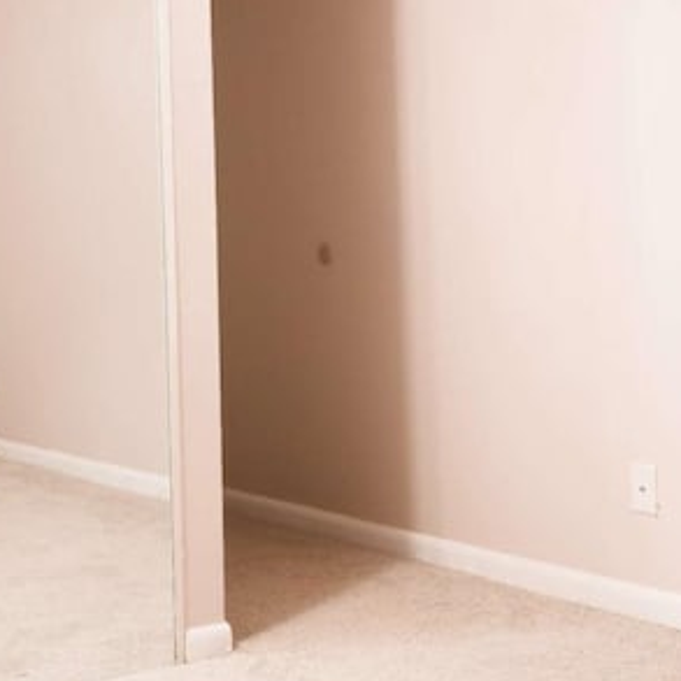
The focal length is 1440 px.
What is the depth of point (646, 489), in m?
3.518
